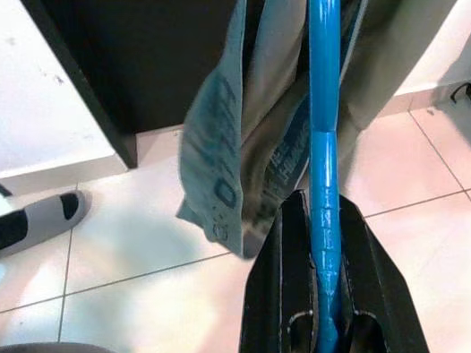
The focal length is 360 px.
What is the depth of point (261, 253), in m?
0.081
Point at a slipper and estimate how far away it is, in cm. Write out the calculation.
Pixel: (24, 228)
Edges: (32, 204), (46, 240)
Span in the image = √((46 − 32)² + (240 − 204)²) = 39 px
True span ≈ 10.2 cm
Depth = focal length × true span ÷ span in the image = 360 × 10.2 ÷ 39 = 94.2 cm
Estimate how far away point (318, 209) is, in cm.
7.9
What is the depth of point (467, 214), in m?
0.971
